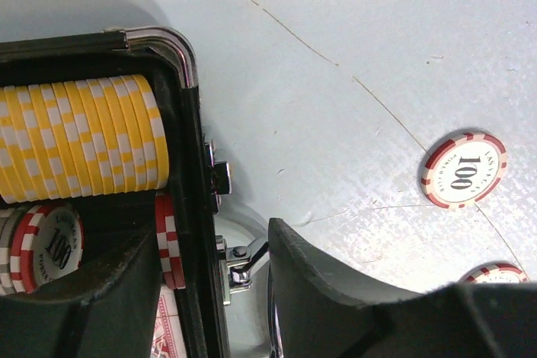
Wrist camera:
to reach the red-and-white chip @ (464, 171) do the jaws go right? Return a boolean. true
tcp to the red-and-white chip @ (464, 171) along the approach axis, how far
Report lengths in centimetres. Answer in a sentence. Along the gripper's pointing direction, the red-and-white chip @ (464, 171) lies ahead of the fingertips by 2.3 cm.
